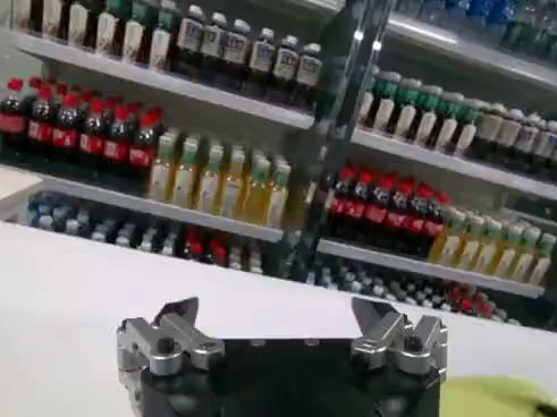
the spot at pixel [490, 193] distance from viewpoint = 168.2 centimeters
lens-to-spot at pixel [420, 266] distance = 128.0 centimeters
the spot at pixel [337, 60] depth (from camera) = 105.0 centimeters
